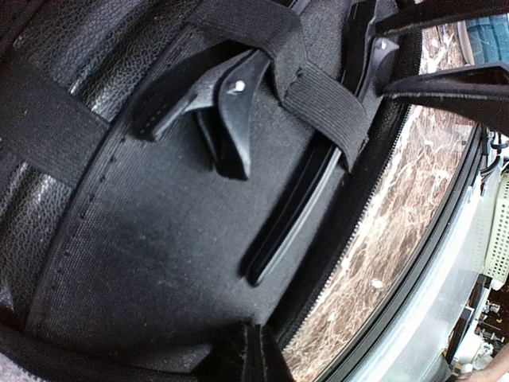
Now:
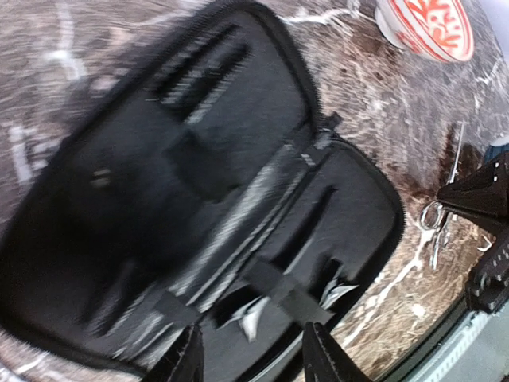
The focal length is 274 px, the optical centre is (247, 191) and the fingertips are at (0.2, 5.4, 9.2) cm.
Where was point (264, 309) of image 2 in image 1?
[255, 106]
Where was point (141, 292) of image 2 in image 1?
out of view
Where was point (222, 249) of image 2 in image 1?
out of view
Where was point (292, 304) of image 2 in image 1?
[305, 97]
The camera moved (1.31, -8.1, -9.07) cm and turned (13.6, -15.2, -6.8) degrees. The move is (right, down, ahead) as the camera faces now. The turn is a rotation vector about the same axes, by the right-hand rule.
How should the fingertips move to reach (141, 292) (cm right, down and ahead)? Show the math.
Match in image 1: out of view, so can't triangulate
Estimated depth ≈ 13.5 cm
Right of the camera ≈ -5.8 cm
Down from the camera ≈ 5.5 cm
Offset = (right, down, depth) - fingertips = (-5.8, 5.5, 13.5) - (0.2, 5.4, 9.2) = (-6.0, 0.1, 4.3) cm
Between the fingers? no
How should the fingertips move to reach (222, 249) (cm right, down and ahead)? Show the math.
Match in image 1: out of view, so can't triangulate
Estimated depth ≈ 15.6 cm
Right of the camera = (x - centre x) * depth / focal length = (222 - 247) * 15.6 / 274 = -1.4 cm
Down from the camera = (y - centre y) * depth / focal length = (249 - 191) * 15.6 / 274 = 3.3 cm
Offset = (right, down, depth) - fingertips = (-1.4, 3.3, 15.6) - (0.2, 5.4, 9.2) = (-1.6, -2.1, 6.4) cm
Between the fingers? no
